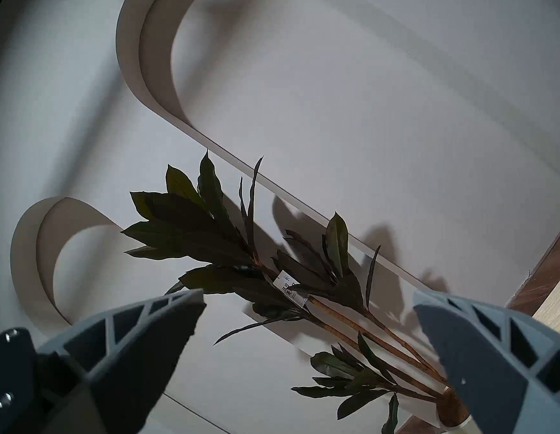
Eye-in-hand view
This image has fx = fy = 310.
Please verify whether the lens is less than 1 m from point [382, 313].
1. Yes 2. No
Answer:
2
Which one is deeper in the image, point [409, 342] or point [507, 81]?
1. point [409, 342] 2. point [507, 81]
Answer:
1
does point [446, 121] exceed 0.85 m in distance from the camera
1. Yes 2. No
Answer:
1
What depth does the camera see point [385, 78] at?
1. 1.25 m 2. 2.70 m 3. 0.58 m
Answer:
1
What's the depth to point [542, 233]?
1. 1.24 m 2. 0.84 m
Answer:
1
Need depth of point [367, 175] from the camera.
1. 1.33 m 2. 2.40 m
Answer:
1
